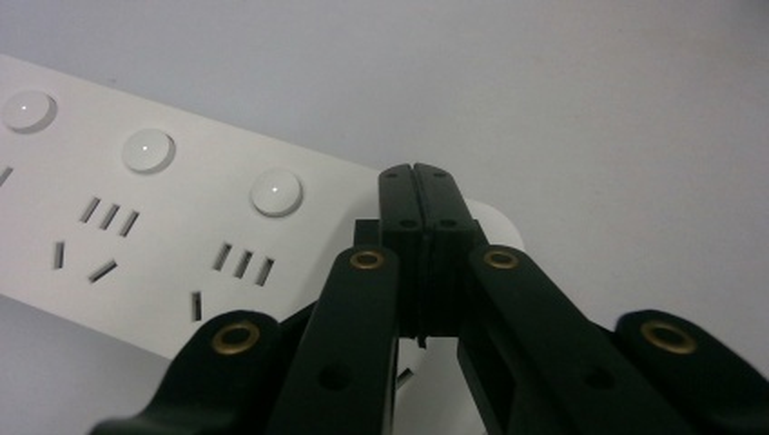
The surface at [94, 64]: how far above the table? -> approx. 0.000 metres
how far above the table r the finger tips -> approx. 0.036 metres
